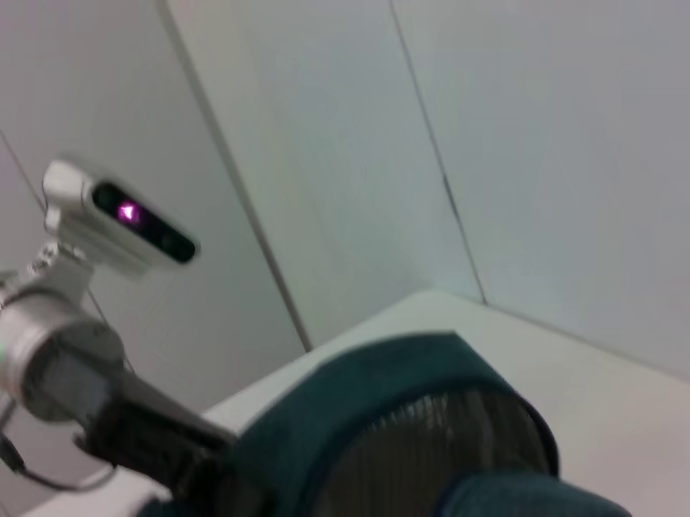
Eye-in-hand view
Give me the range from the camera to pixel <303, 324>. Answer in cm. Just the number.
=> 143.8
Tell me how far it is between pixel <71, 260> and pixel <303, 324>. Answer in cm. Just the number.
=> 105.7
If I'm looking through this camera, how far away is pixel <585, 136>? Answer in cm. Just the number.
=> 47.7
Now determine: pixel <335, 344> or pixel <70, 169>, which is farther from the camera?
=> pixel <335, 344>
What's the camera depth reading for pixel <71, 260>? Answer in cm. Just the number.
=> 39.2
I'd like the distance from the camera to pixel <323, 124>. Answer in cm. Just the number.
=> 81.9
